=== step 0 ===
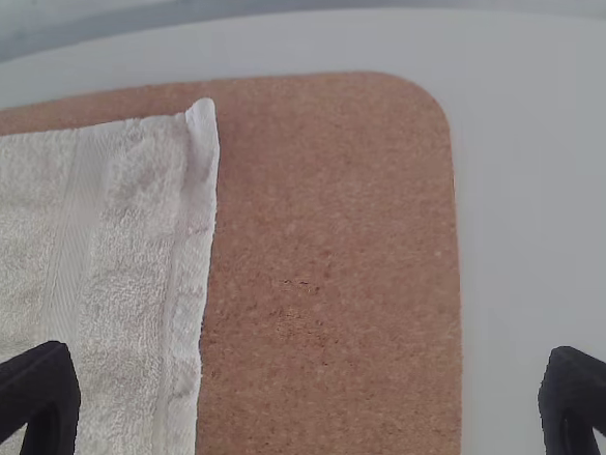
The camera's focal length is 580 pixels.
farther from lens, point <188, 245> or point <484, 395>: point <188, 245>
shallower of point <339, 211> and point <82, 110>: point <339, 211>
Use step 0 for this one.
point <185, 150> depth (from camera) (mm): 286
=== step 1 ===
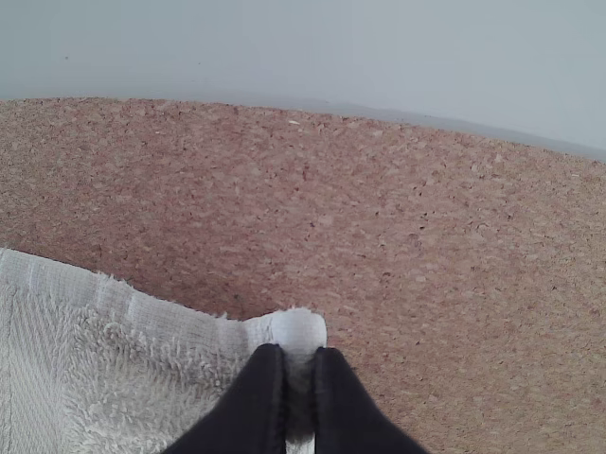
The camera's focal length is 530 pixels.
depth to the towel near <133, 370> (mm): 107
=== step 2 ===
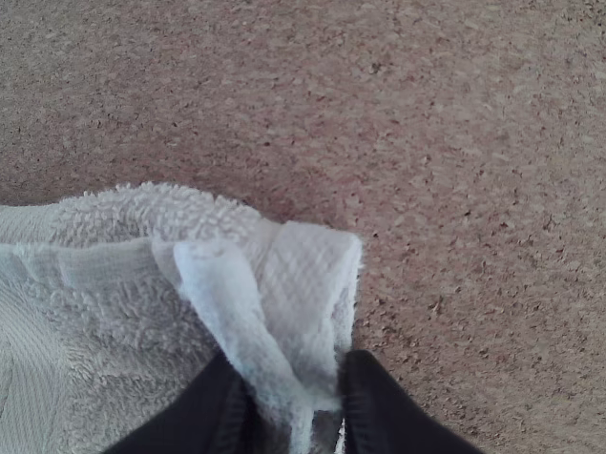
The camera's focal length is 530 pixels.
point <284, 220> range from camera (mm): 102
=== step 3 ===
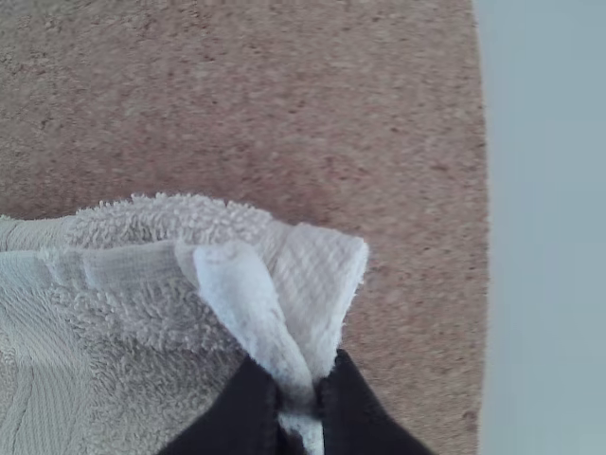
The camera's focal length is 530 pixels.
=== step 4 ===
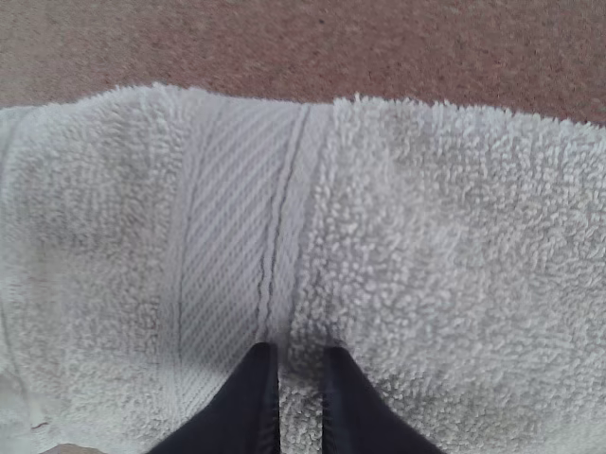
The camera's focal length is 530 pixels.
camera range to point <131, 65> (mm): 156
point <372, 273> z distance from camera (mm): 118
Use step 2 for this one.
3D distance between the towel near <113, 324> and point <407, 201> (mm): 66
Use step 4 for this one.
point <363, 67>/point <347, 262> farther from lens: point <363, 67>
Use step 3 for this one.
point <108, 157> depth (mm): 113
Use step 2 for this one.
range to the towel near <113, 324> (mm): 106
